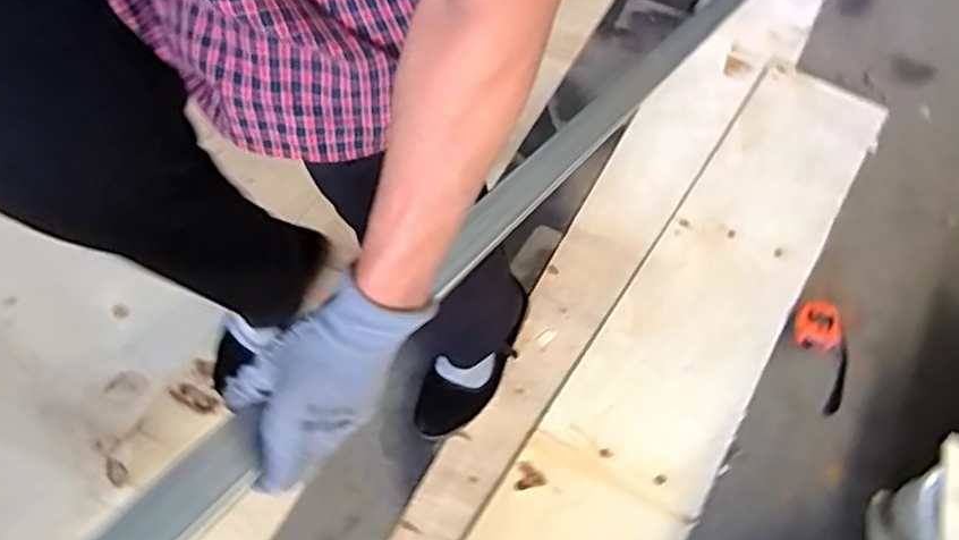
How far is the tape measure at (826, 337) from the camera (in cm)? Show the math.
Edge pixels: (807, 300), (837, 411)
Actual size ≈ 16.0 cm
Size in the image = √((837 − 807)² + (411 − 300)²) = 115 px
Focal length ≈ 700 px
Distance = focal length × actual size / size in the image = 700 × 16.0 / 115 = 97.4 cm
